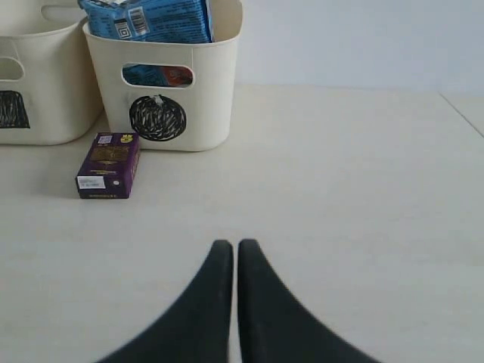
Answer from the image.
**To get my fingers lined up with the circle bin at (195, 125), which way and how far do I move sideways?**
left 0.050 metres

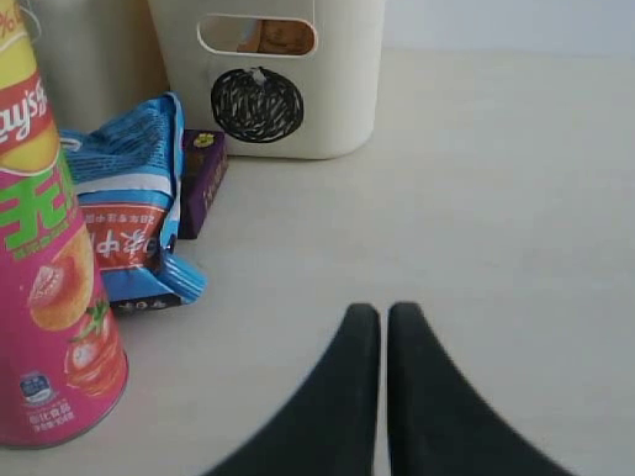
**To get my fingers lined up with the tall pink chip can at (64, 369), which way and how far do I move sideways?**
left 0.133 metres

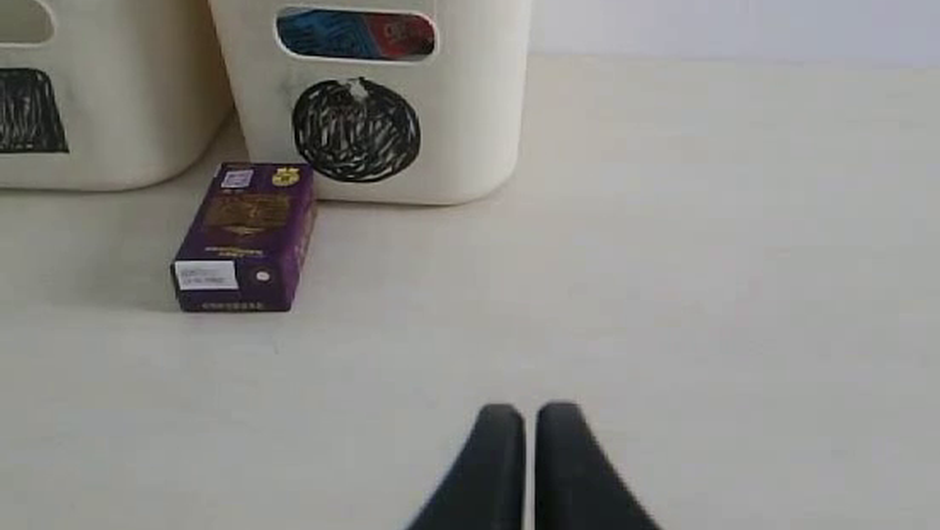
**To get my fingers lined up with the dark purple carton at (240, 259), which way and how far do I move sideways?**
left 0.134 metres

